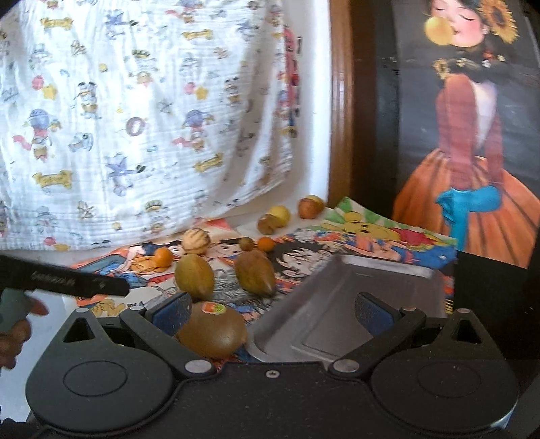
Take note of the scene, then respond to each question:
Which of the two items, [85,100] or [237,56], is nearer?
[85,100]

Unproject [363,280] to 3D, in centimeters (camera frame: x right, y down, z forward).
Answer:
(14.4, 7.5, 37.6)

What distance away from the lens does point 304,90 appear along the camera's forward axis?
70.0cm

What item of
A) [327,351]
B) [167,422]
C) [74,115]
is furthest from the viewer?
[74,115]

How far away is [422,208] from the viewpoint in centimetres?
79.2

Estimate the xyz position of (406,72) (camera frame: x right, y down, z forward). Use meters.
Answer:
(0.486, -0.584, 0.686)

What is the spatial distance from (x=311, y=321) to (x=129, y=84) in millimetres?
465

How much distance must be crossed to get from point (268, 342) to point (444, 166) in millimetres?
824

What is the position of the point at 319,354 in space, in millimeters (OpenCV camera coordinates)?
(46, 121, 229)

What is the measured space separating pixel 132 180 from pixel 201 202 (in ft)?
0.501

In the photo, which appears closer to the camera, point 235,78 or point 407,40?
point 235,78

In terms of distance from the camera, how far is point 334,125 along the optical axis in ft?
2.355

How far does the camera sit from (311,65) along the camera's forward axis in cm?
69.1

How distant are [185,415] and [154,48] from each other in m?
0.518

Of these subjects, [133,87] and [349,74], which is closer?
[133,87]

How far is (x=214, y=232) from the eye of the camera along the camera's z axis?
21.69 inches

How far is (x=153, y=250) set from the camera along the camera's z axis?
44.8 cm

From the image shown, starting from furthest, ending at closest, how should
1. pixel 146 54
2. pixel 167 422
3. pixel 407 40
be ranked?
pixel 407 40
pixel 146 54
pixel 167 422

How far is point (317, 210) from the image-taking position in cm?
72.0

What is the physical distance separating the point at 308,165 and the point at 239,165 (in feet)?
1.009

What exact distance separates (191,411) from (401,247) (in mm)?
490

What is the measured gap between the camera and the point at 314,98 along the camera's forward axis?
0.733m

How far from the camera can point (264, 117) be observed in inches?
22.95
